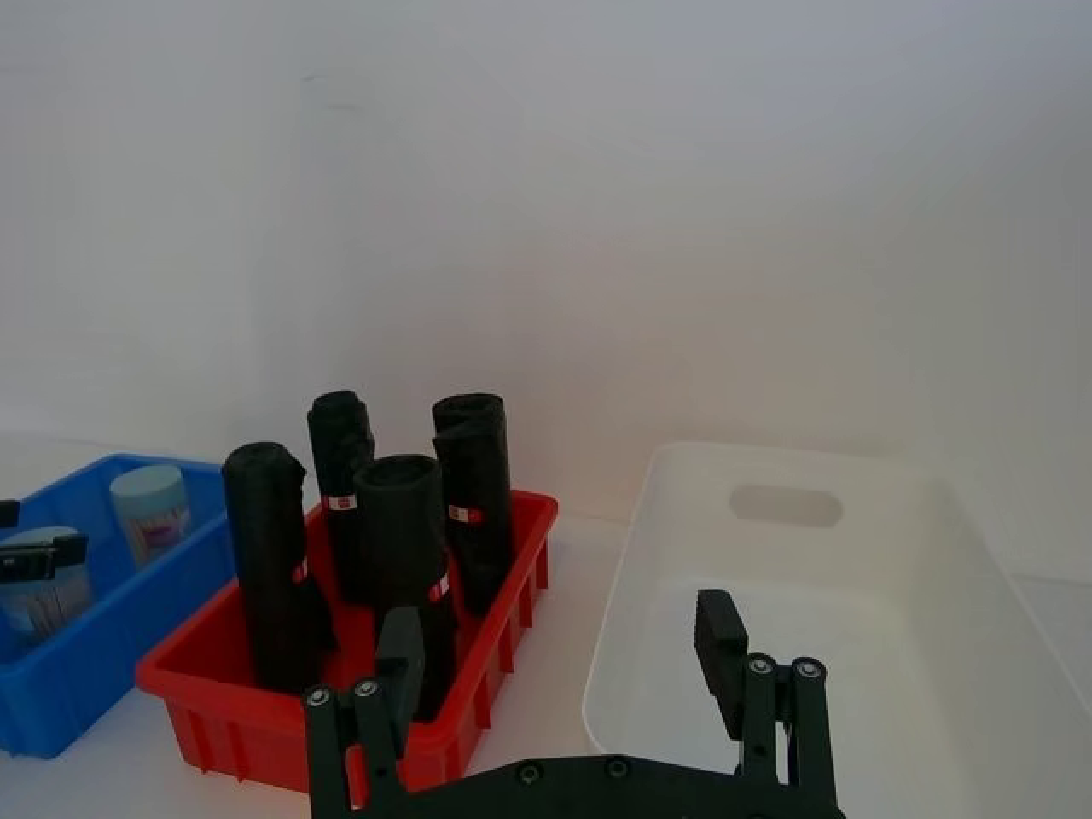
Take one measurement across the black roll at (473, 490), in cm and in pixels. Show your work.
Actual size ≈ 15.8 cm
Endpoints: (467, 394), (482, 614)
Size in the image = √((482 − 467)² + (614 − 394)²) = 221 px
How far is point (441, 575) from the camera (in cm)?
37.5
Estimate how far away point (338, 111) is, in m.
0.536
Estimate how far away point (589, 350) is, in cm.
56.0
